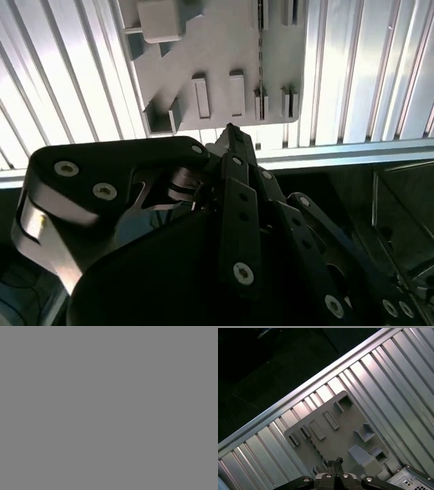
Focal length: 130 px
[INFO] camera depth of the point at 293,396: 37.3 cm
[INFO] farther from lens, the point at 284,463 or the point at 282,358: the point at 282,358
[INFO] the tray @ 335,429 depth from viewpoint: 36.4 cm
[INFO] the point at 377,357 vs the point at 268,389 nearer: the point at 377,357
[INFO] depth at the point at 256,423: 36.9 cm
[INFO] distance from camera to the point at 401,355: 38.7 cm
